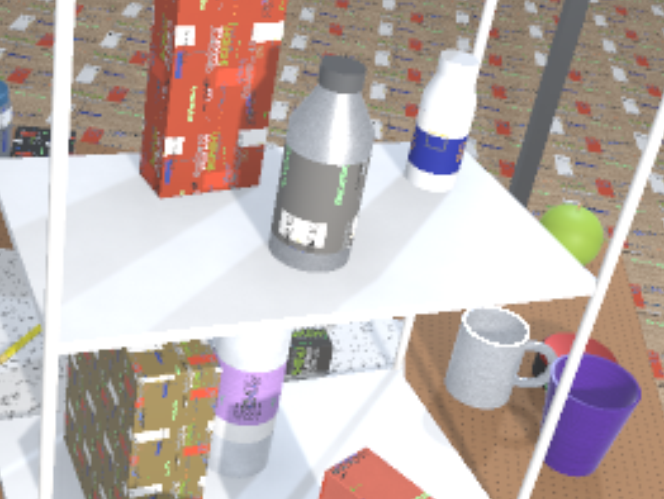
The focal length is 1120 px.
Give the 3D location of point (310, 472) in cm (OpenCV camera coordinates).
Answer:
(-1.9, 19.4, 96.9)

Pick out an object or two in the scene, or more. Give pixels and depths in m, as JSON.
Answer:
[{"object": "mug", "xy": [490, 363], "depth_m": 1.074}, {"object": "bottle", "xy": [323, 170], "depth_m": 0.726}]

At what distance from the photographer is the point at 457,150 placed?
88.6cm

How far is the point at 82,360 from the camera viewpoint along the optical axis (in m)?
0.860

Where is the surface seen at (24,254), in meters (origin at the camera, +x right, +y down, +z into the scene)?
(-0.200, 0.003, 0.726)

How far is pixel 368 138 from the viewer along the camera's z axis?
730 mm

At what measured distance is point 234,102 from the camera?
80.4 cm

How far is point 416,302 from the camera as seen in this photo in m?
0.757

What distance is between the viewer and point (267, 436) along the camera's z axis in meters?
0.939

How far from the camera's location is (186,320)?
0.695 metres

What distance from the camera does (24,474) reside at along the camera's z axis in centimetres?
90.8
